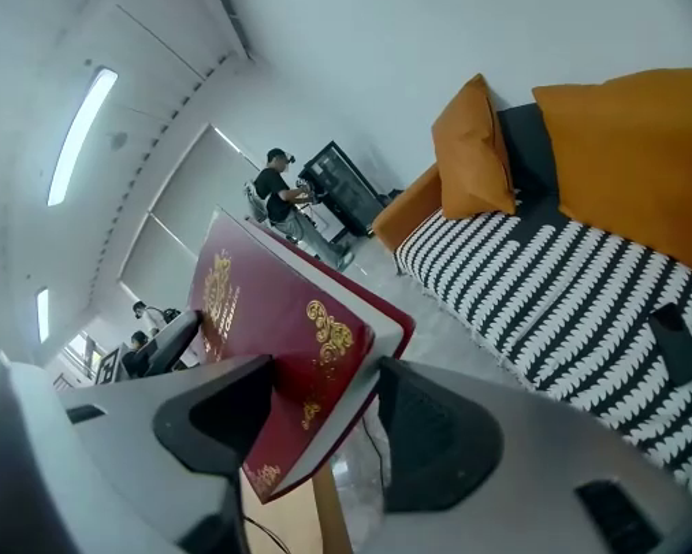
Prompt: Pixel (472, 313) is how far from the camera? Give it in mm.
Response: 547 millimetres.

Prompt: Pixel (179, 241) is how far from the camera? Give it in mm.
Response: 2599 millimetres.

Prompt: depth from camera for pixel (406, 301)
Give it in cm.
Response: 127.5 centimetres.

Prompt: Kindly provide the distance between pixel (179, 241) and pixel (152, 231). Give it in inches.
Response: 21.6 inches.

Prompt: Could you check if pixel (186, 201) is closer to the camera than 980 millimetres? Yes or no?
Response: No.

